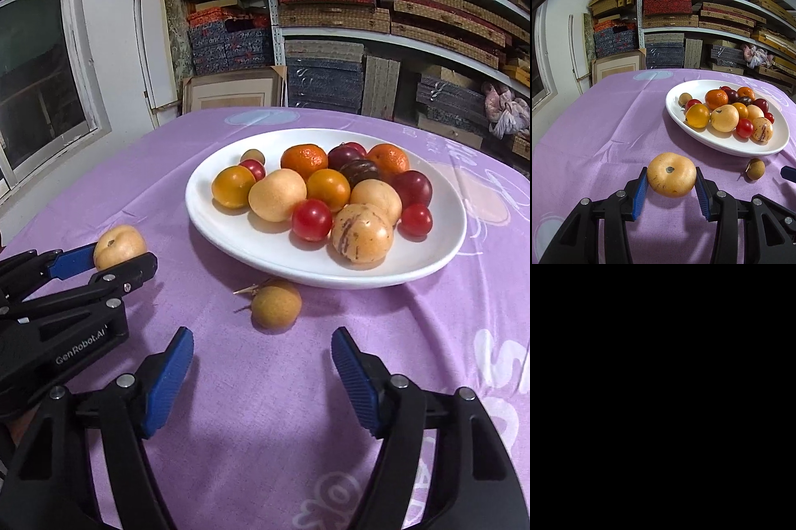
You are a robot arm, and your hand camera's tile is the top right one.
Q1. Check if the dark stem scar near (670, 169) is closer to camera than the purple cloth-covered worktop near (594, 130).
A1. Yes.

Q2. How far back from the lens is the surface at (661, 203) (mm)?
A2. Close to 121 mm.

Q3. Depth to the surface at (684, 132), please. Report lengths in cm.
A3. 20.5 cm.

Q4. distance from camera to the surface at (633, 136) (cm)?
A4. 20.5 cm from the camera.

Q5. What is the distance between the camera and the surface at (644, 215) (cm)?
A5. It's 11.1 cm away.

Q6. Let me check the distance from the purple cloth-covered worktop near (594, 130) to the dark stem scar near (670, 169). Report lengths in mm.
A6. Around 196 mm.

